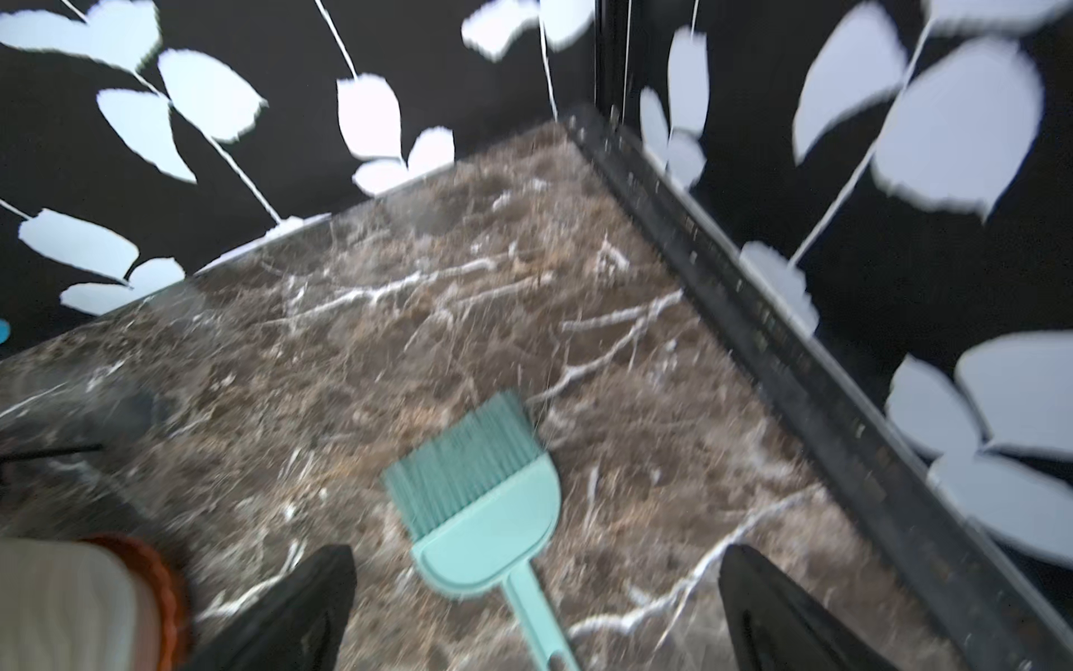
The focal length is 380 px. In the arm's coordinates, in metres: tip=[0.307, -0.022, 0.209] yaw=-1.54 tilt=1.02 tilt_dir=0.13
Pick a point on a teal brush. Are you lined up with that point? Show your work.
Teal brush: pixel (475, 487)
Where the gripper would land if lowered straight down: (581, 581)
Offset right in the image ≈ -0.079 m
Offset up in the image ≈ 0.059 m
Image right, in the arm's axes = (cos(yaw), sin(yaw)) = (cos(-1.54), sin(-1.54)) = (0.031, -1.000)
Image up, in the arm's axes = (-sin(yaw), cos(yaw)) = (1.000, 0.031)
Move = offset right × image right + offset up × image up = -0.079 × (0.031, -1.000) + 0.059 × (1.000, 0.031) = (0.057, 0.081) m
Target = tip + move = (0.307, -0.022) + (0.057, 0.081) = (0.364, 0.059) m
Length of the move = √(0.057² + 0.081²) = 0.099 m
Lined up (within 0.02 m)? 0.099 ≥ 0.02, so no
